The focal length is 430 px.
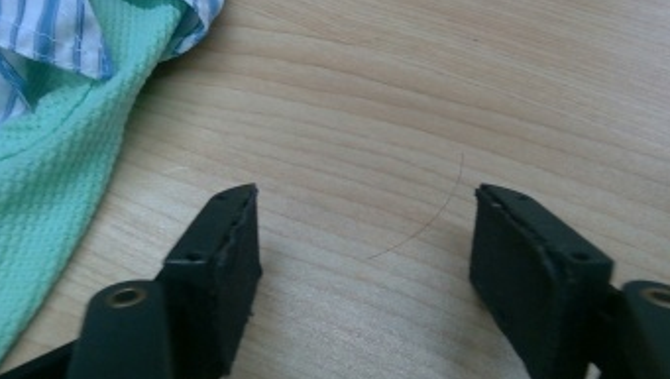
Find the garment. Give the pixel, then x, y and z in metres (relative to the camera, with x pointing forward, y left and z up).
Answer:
[2,218], at (0.108, 0.085, -0.008)

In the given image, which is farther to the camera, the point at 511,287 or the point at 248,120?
the point at 248,120

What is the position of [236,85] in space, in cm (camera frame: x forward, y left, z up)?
(14.0, 3.2, 3.4)

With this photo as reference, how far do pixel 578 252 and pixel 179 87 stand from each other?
4.87 inches

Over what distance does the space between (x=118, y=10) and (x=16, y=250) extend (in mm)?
77

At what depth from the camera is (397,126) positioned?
0.13 metres

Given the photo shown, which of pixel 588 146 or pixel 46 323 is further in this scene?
pixel 588 146

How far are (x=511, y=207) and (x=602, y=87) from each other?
0.09 metres

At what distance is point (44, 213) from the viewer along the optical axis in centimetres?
11.0

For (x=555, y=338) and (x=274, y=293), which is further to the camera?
(x=274, y=293)

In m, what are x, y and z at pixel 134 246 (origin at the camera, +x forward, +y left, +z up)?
(0.112, 0.053, -0.015)

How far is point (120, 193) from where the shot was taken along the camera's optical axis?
12.0 centimetres

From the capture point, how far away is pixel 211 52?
0.15m

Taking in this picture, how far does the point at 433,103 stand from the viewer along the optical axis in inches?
5.37

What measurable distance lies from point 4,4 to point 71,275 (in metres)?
0.08

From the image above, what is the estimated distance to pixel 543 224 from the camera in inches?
2.87

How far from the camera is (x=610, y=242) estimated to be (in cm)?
11.2

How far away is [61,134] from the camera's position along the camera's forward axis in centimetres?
11.1
